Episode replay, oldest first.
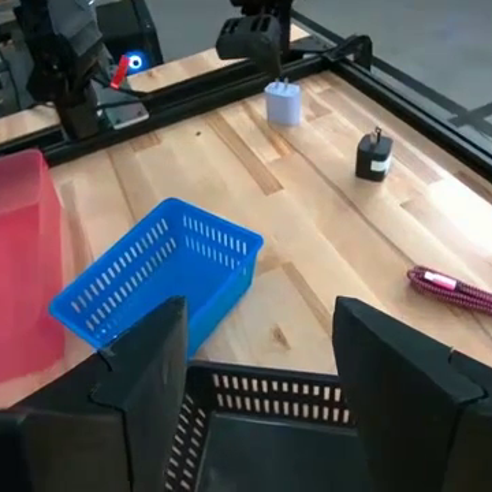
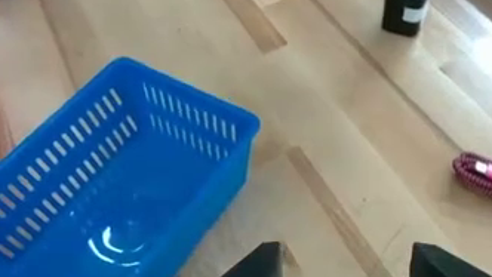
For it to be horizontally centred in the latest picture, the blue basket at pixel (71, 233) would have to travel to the right.
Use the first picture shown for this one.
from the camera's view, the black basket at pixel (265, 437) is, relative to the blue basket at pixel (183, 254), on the right.
